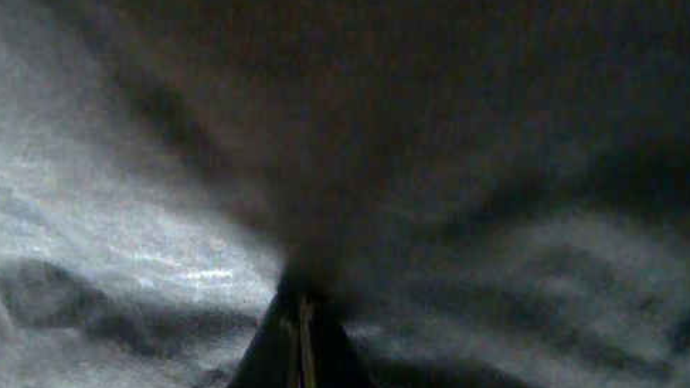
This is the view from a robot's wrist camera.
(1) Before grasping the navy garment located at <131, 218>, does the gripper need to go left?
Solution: Yep.
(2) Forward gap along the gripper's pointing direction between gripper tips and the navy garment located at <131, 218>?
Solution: About 1.3 centimeters.
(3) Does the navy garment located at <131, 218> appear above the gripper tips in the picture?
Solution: Yep.
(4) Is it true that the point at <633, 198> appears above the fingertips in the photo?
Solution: Yep.
